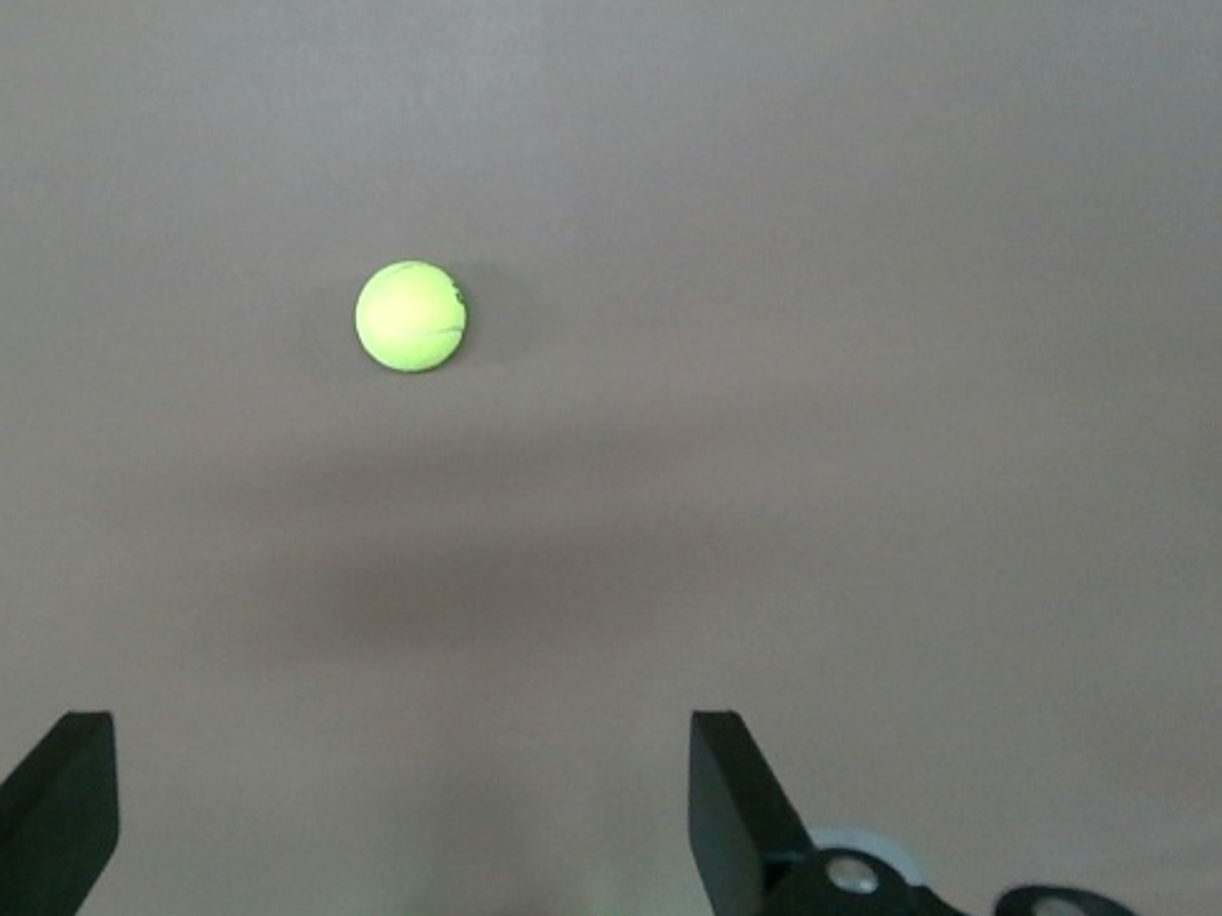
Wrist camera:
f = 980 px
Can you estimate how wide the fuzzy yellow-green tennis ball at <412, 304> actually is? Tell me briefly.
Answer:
Around 6.5 cm, I'd say.
